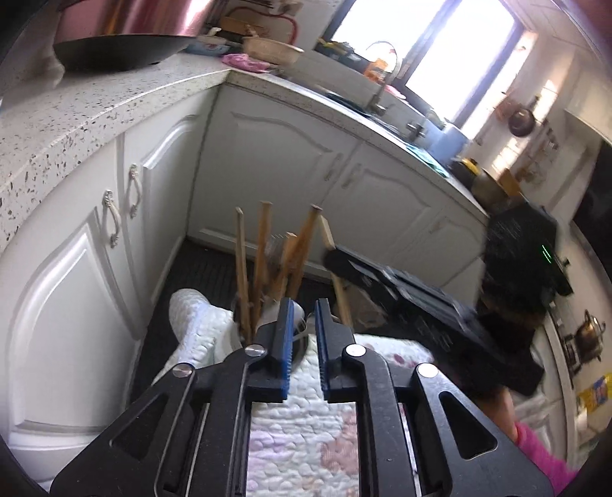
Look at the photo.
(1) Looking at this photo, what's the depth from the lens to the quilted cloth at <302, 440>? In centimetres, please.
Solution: 25.6 centimetres
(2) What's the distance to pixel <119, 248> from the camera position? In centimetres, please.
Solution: 32.0 centimetres
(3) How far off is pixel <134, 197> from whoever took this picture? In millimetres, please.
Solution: 322 millimetres
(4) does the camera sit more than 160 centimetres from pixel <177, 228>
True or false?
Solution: false
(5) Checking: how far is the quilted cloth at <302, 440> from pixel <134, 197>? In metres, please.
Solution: 0.467 metres
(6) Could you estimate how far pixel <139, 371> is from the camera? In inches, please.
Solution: 20.5 inches
